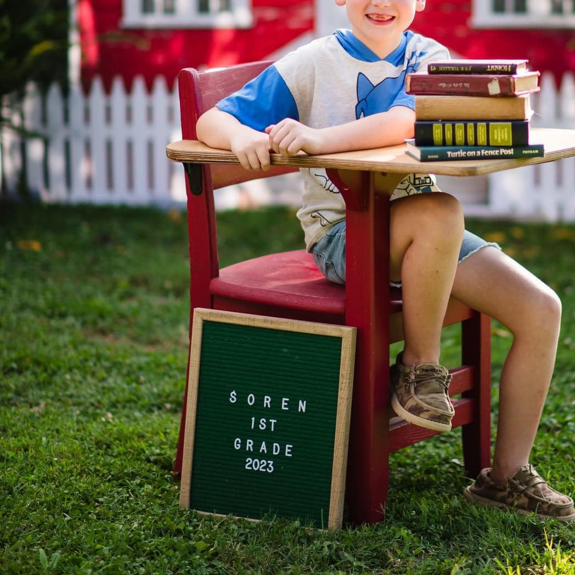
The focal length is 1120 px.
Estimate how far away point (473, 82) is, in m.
2.877
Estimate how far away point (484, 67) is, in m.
2.912
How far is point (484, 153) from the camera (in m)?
2.828
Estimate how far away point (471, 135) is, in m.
2.857
